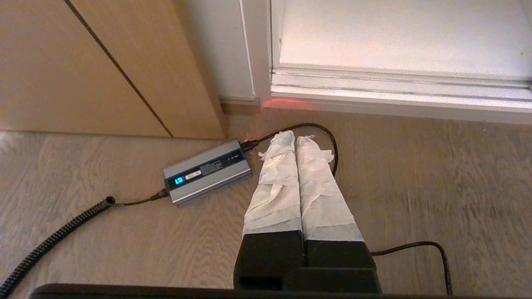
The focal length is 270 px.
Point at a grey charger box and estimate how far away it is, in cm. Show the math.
Position in the image: (207, 171)
Edge pixels: (165, 189), (244, 156)
Apparent size = √((244 - 165)² + (189 - 156)²) = 86 px
Actual size ≈ 23.0 cm
Distance = focal length × actual size / apparent size = 270 × 23.0 / 86 = 72.2 cm
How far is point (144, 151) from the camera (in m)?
0.833
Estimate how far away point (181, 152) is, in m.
0.827
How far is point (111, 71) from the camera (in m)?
0.558
